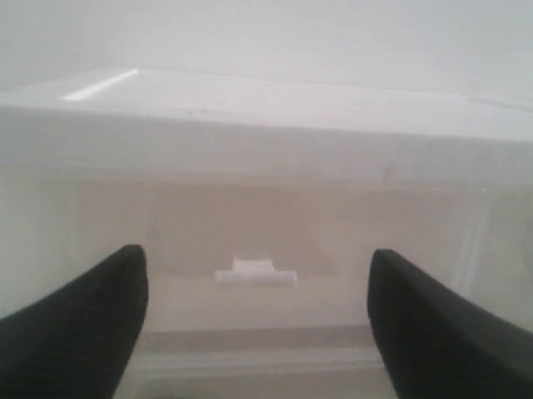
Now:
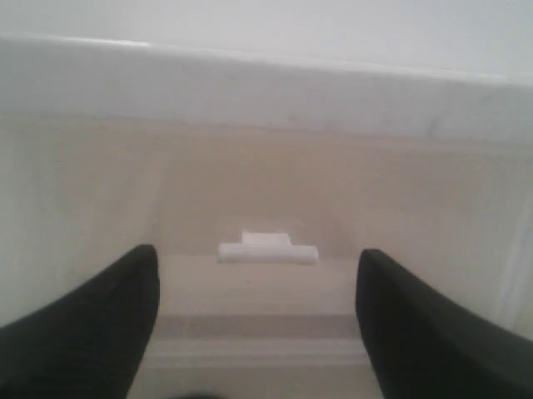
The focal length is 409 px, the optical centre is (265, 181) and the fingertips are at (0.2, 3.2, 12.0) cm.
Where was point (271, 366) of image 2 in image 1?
[259, 375]
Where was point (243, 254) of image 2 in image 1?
[235, 280]
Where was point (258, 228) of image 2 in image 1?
[246, 257]
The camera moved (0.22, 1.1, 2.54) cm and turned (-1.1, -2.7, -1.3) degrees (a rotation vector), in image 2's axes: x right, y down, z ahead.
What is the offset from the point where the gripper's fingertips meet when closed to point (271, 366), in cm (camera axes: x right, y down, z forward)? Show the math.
In image 1: (259, 375)
Lens distortion: small
With the camera's turn undone = (259, 375) rotated by (1.1, 2.7, 1.3) degrees = (274, 366)
Shift in x = 274 - 271 = 3 px, too small to triangulate
Estimated depth ~ 14.6 cm
Right of the camera = (x - centre x) * depth / focal length = (271 - 265) * 14.6 / 409 = 0.2 cm
Down from the camera = (y - centre y) * depth / focal length = (366 - 181) * 14.6 / 409 = 6.6 cm
From the fingertips = (right, down, depth) - fingertips = (0.2, 6.6, 14.6) - (0.2, 3.2, 12.0) = (0.0, 3.4, 2.6) cm
Between the fingers? no
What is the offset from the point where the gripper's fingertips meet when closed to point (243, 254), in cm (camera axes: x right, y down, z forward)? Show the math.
In image 1: (235, 280)
Lens distortion: small
With the camera's turn undone = (235, 280) rotated by (1.1, 2.7, 1.3) degrees = (252, 271)
Shift in y = 271 - 254 = 17 px
Pixels from centre = 271 - 181 = 90 px
Depth = (focal length * move down - pixels from centre * move ahead) / shift = (409 * 1.1 - 90 * 2.54) / 17 = (449.9 - 228.6) / 17 = 221.3 / 17 = 13.0 cm
Right of the camera = (x - centre x) * depth / focal length = (243 - 265) * 13.0 / 409 = -0.7 cm
Down from the camera = (y - centre y) * depth / focal length = (254 - 181) * 13.0 / 409 = 2.3 cm
From the fingertips = (right, down, depth) - fingertips = (-0.7, 2.3, 13.0) - (0.2, 3.2, 12.0) = (-0.9, -0.9, 1.0) cm
Between the fingers? maybe
